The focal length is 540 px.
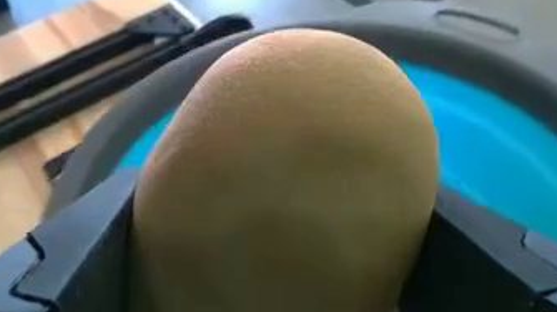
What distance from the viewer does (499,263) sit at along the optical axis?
0.071 m

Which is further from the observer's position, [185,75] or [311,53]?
[185,75]

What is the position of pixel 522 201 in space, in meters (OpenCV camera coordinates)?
(0.094, 0.017, 0.225)

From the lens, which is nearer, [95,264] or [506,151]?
[95,264]

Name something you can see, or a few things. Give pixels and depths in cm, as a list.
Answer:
- olive-brown fruit [288, 198]: 8.0 cm

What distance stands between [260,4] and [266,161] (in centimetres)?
218.3

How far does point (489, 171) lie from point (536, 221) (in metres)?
0.026

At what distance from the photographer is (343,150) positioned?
80mm

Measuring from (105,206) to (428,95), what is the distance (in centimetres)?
18.7

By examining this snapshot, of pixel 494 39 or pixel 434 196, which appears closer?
pixel 434 196

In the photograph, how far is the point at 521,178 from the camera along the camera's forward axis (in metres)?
0.225

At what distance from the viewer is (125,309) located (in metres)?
0.090

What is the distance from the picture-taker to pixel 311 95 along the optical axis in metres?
0.081

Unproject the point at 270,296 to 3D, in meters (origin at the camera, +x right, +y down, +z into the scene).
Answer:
(-0.002, 0.021, 0.084)

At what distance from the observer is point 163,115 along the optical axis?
220 mm

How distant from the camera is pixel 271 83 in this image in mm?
82

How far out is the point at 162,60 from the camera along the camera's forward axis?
0.572 metres

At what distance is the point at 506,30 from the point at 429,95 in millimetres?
40
